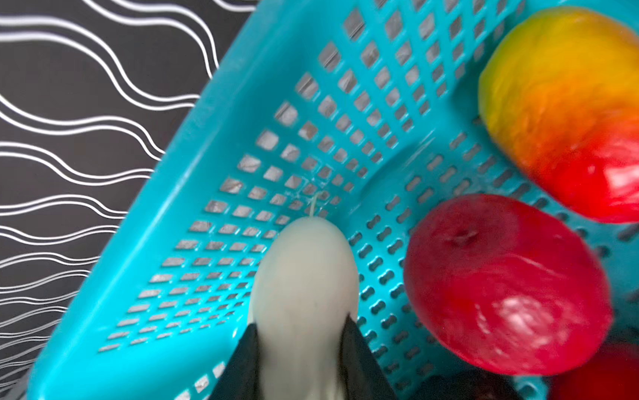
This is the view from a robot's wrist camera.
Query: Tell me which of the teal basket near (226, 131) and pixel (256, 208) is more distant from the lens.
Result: pixel (256, 208)
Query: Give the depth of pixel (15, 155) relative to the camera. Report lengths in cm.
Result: 14.1 cm
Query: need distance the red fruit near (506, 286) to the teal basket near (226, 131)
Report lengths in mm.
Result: 96 mm
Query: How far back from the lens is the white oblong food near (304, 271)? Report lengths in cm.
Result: 9.2 cm
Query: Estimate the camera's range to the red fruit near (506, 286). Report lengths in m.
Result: 0.082 m
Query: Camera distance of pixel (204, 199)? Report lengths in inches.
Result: 3.4 in
